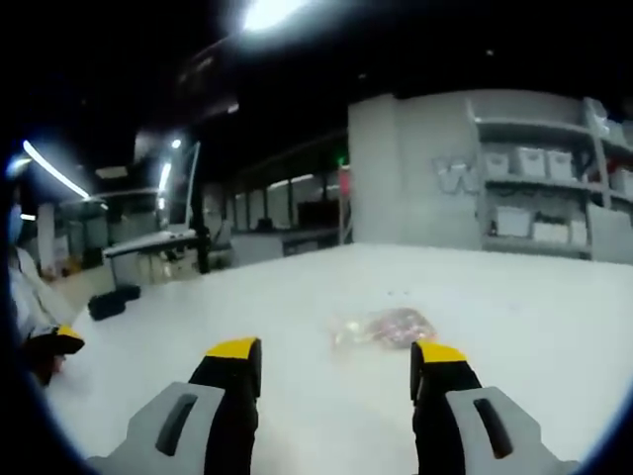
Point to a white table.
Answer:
(553, 327)

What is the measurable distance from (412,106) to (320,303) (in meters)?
3.027

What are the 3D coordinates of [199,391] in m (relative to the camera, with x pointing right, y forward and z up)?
(-0.044, 0.047, -0.048)

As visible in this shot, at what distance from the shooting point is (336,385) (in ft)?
0.536

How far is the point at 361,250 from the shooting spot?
2.970ft

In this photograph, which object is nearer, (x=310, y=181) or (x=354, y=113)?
(x=354, y=113)

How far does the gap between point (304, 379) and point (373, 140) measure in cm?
284.4

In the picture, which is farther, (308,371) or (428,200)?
(428,200)

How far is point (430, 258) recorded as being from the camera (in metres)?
0.683

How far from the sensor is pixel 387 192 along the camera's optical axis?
2.498 m

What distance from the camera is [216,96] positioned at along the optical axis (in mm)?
388

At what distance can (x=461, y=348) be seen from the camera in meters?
0.188

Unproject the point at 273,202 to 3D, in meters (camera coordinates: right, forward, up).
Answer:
(-1.222, 4.280, 0.953)

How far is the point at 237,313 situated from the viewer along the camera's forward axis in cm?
31.6

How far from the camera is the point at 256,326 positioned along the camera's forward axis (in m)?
0.277

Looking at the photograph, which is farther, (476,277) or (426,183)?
(426,183)

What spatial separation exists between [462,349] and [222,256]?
316.3 cm

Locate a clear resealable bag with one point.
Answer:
(383, 329)

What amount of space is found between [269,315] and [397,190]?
2433 millimetres
